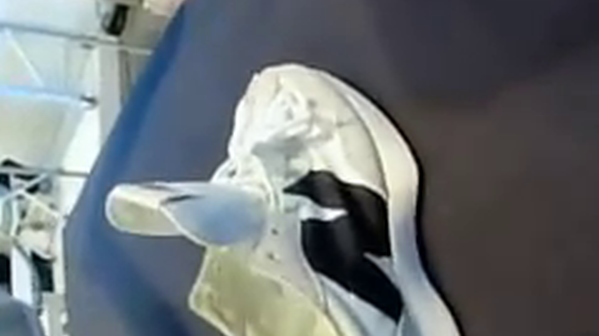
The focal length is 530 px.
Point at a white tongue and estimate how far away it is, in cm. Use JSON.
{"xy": [209, 214], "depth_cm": 25.6}
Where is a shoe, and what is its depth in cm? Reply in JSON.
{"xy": [317, 284], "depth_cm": 25.8}
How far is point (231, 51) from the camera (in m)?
0.527
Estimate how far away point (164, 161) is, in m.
0.652
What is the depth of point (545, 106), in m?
0.250
